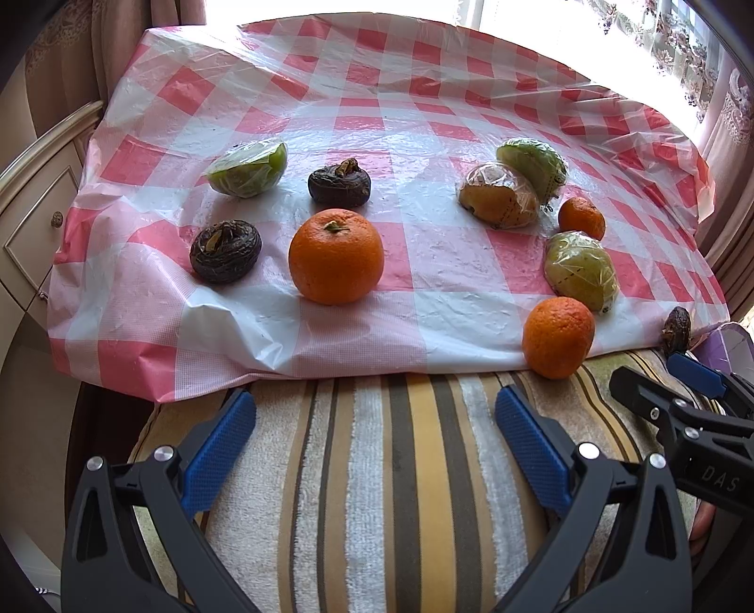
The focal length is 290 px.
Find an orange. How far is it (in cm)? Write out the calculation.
Location: (336, 256)
Edges: (288, 256), (383, 256)
Span in the image = 383 − 288 = 95 px
Physical span ≈ 4.1 cm
Distance from the camera = focal length × physical span / span in the image = 290 × 4.1 / 95 = 12.5 cm
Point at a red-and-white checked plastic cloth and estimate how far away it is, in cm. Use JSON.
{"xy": [417, 98], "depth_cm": 39.2}
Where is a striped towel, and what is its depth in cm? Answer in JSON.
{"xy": [370, 494], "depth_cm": 8.5}
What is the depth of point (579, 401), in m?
0.109
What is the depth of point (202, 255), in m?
0.128
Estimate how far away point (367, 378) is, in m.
0.119
